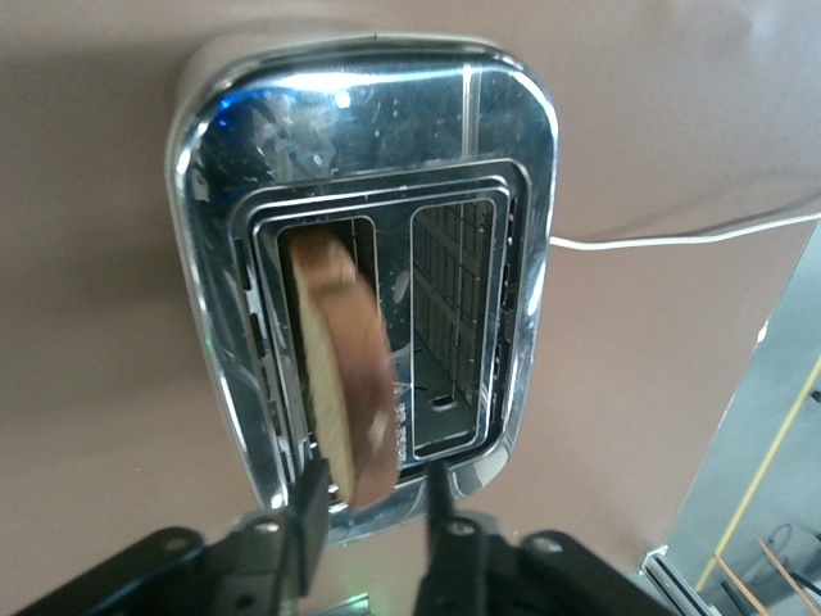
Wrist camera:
The separation between the fingertips and the brown bread at (345, 372) measures 4.1 centimeters.
